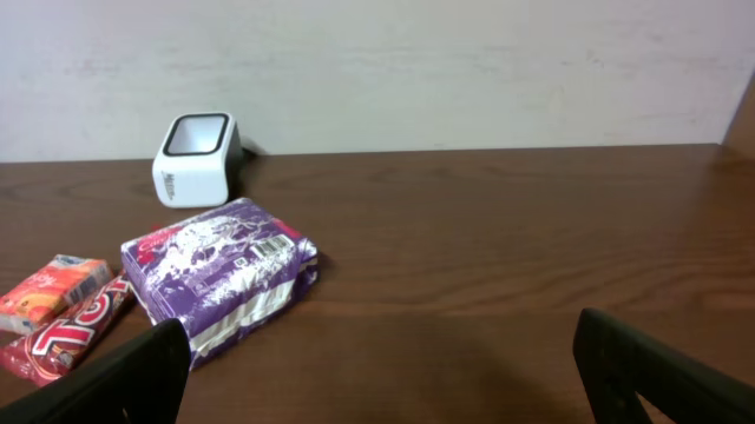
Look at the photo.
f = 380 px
What lateral correction lines the TCP up with the barcode located at column 276, row 243? Give it in millimetres. Return JSON. Use signs: + is right.
Answer:
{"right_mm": -80}
With 130 mm more along my pointing direction, would I still be short of the purple-and-white packet? Return JSON.
Answer:
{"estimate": true}
How far ahead along the tool axis is the barcode located at column 276, row 243 from the TCP? Give it in millimetres. Return JSON.
Answer:
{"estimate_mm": 199}
